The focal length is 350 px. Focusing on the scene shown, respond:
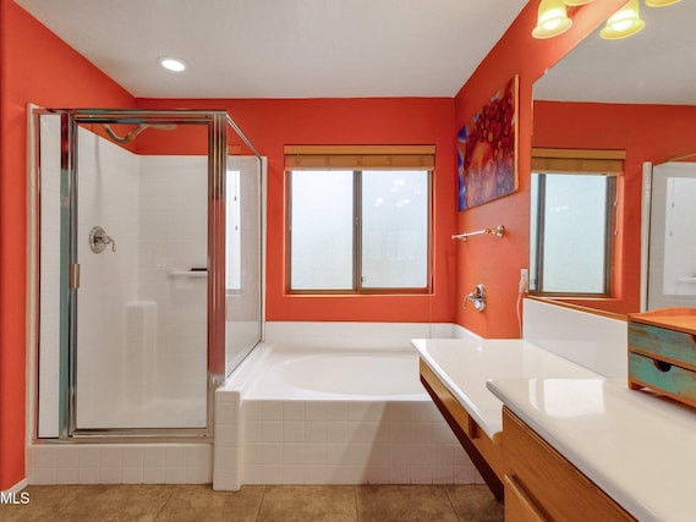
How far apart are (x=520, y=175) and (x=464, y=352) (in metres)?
0.91

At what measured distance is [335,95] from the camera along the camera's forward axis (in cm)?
257

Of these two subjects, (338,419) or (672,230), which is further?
(338,419)

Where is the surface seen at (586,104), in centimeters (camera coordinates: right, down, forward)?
(85, -56, 130)

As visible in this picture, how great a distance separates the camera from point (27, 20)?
1.68 metres

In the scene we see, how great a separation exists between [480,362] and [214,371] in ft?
4.02

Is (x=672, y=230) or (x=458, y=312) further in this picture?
(x=458, y=312)

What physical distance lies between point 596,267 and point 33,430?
8.39 feet

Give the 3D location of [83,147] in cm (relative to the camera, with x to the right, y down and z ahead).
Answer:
(-146, -63, 188)

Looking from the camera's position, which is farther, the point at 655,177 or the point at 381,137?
the point at 381,137

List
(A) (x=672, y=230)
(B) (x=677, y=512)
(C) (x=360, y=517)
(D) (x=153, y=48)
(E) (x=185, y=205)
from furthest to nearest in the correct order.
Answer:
(E) (x=185, y=205) → (D) (x=153, y=48) → (C) (x=360, y=517) → (A) (x=672, y=230) → (B) (x=677, y=512)

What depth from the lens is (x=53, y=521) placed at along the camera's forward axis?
1.42 metres

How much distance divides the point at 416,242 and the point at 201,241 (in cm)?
161

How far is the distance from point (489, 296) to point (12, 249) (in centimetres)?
247

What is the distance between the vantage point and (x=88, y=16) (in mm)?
1719

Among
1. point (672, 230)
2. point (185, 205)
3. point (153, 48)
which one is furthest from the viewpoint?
point (185, 205)

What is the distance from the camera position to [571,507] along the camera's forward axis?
555mm

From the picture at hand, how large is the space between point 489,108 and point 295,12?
1.16m

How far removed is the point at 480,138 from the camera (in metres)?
2.16

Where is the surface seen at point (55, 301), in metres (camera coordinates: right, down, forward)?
(-1.49, 0.21, 1.73)

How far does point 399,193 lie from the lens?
9.02 ft

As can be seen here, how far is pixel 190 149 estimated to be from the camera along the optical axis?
98.9 inches

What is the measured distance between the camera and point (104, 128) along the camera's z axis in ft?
6.40
